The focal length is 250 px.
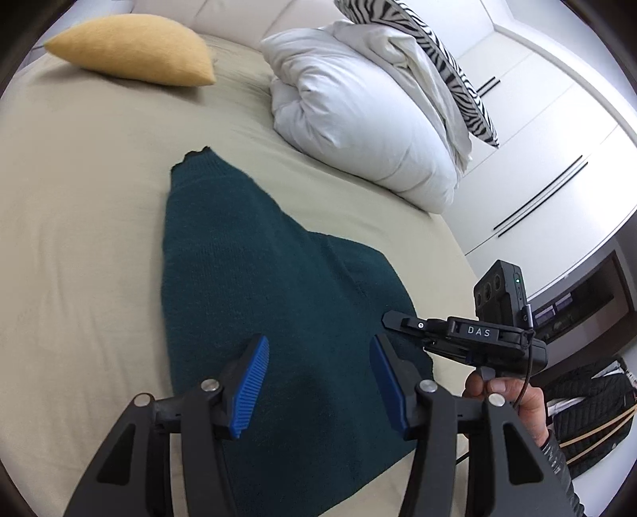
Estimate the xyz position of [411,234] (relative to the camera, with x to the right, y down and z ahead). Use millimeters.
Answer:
(216, -93, 536)

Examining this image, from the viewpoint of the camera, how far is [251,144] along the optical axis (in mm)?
338

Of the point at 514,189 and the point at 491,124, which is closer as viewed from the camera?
the point at 491,124

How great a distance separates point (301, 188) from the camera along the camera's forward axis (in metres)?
0.345

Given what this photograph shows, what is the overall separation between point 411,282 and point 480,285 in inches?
7.24

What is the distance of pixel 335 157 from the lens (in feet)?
1.372

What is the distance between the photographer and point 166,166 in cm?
21.1

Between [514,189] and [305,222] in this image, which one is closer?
[305,222]

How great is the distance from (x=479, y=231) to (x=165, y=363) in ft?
5.904

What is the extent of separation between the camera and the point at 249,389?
80 mm

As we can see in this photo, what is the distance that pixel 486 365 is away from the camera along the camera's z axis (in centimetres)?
18.6

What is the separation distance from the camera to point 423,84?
0.371m

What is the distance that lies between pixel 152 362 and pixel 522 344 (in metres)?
0.295

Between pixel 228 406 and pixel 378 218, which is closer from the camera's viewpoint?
pixel 228 406

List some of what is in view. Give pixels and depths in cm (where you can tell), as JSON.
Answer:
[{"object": "beige bed sheet", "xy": [79, 238]}, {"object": "sweater", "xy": [255, 278]}, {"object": "white duvet", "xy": [357, 119], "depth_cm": 35.4}, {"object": "yellow cushion", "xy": [135, 50]}]

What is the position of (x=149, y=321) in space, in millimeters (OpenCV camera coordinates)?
(-120, 33, 142)

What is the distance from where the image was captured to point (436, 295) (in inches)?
18.02

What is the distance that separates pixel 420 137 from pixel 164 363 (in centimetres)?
55.9
